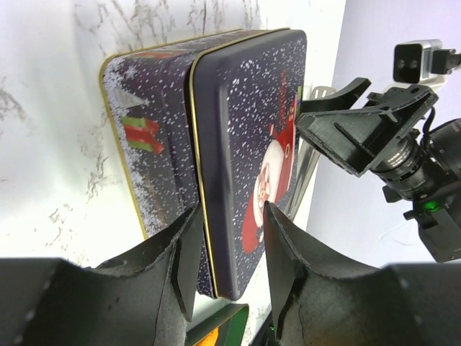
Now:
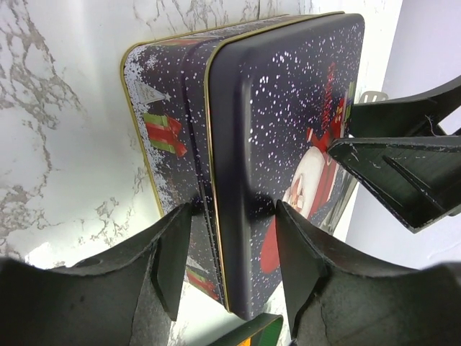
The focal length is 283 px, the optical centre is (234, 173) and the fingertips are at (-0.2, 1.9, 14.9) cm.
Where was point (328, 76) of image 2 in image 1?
[282, 80]
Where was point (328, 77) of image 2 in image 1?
[282, 81]
